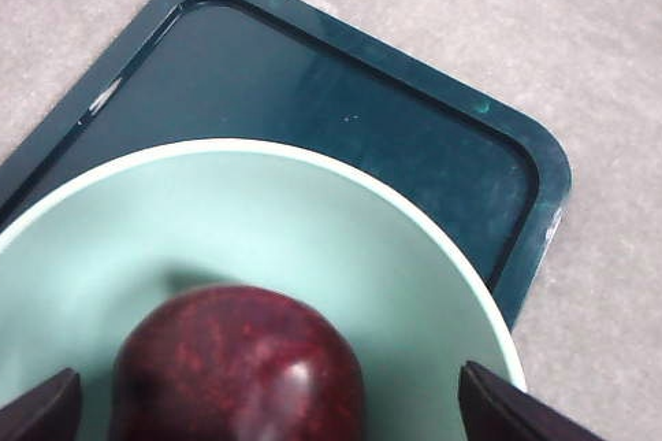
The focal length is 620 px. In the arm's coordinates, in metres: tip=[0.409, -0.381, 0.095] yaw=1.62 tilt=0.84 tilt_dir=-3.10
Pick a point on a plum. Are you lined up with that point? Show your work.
Plum: pixel (237, 422)
Spot straight below the gripper: (277, 388)
Offset right in the image ≈ -0.008 m
Offset up in the image ≈ -0.007 m
Image right, in the arm's axes = (cos(yaw), sin(yaw)) = (cos(1.62), sin(1.62)) = (-0.049, 0.999)
Image up, in the arm's axes = (-sin(yaw), cos(yaw)) = (-0.999, -0.049)
Move = offset right × image right + offset up × image up = -0.008 × (-0.049, 0.999) + (-0.007) × (-0.999, -0.049) = (0.007, -0.008) m
Goal = tip + move = (0.409, -0.381) + (0.007, -0.008) = (0.416, -0.389) m
Length of the move = √(0.007² + (-0.008)²) = 0.011 m
Lined up (within 0.02 m)? 0.011 < 0.02, so yes
